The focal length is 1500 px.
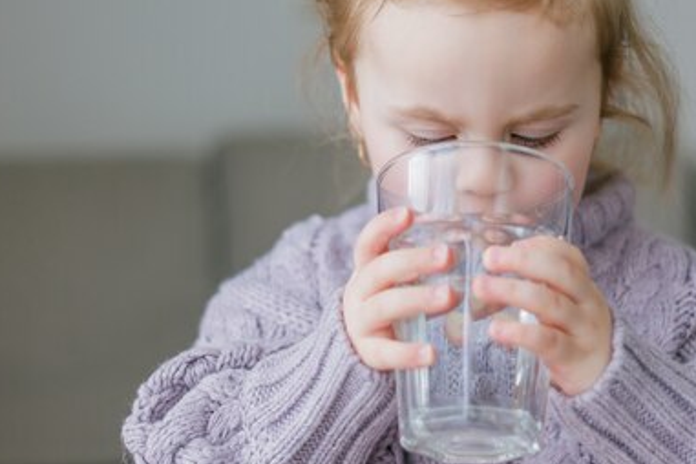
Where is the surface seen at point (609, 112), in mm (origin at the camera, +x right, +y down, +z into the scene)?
(214, -98, 1219)

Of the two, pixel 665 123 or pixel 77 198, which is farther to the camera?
pixel 77 198

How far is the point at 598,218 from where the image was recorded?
1190mm

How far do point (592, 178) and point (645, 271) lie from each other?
110 millimetres

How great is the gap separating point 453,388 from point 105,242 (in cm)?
110

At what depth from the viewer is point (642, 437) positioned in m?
0.95

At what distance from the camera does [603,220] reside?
1.19 meters

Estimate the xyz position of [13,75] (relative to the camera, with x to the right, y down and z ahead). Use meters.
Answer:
(-0.44, -0.21, 2.01)

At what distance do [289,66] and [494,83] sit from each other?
117cm

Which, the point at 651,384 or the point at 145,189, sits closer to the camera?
the point at 651,384

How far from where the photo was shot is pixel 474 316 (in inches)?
32.5

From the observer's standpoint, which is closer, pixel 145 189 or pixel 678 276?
pixel 678 276

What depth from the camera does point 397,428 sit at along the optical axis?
109 cm

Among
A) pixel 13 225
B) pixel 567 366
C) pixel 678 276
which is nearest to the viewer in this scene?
pixel 567 366

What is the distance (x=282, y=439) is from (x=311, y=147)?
102 cm

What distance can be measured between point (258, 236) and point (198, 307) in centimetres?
12

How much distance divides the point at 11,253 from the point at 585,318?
1.13m

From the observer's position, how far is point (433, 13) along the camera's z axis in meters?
1.00

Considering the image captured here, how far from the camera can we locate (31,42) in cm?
202

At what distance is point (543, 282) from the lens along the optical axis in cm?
83

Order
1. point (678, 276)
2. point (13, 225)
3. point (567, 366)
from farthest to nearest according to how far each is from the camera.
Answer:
point (13, 225), point (678, 276), point (567, 366)

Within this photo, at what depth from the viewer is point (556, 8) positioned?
1.02m

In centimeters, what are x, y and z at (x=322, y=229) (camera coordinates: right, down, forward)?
(-2, 0, 124)
